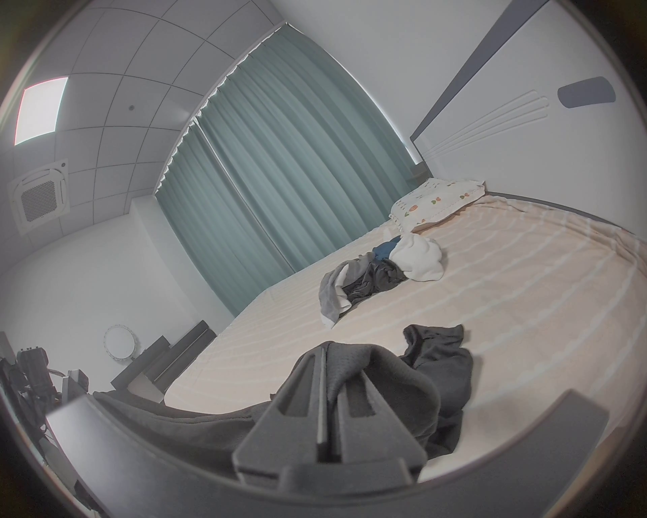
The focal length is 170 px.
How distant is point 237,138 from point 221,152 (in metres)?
0.297

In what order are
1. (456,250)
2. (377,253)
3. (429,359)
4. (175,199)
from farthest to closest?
(175,199) > (377,253) > (456,250) > (429,359)

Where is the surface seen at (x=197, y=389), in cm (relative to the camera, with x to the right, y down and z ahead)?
(-59.7, 62.1, 60.0)

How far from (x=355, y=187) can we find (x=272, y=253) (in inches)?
48.11

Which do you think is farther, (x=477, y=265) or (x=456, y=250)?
(x=456, y=250)

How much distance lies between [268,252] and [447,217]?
1911 millimetres

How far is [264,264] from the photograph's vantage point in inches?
87.02

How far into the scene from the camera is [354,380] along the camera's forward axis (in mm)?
66

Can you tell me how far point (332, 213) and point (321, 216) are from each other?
119mm

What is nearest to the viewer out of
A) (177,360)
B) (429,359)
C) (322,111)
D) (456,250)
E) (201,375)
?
(429,359)

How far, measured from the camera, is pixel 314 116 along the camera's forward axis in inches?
54.96

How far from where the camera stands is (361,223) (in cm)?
170.9

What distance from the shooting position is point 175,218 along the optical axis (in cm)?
232.7

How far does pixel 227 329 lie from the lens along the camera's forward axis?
128.8 centimetres

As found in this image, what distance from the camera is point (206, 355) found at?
99.5 centimetres

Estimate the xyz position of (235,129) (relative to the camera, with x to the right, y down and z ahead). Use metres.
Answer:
(-1.006, -1.491, 1.590)

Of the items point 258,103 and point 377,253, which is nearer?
point 377,253

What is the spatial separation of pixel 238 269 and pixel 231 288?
1.438ft

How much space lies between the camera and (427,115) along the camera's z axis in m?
0.623

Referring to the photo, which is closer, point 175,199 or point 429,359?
point 429,359

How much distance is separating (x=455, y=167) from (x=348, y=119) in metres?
1.157

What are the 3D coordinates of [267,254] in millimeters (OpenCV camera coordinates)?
(-701, -63, 2137)

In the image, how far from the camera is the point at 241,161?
5.681ft
